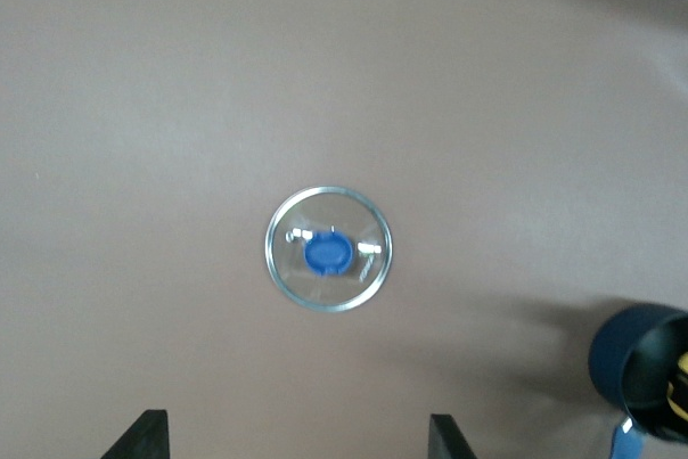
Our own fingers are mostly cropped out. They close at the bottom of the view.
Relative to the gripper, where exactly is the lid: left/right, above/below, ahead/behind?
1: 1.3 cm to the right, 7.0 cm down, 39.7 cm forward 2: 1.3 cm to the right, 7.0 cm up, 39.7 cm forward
2
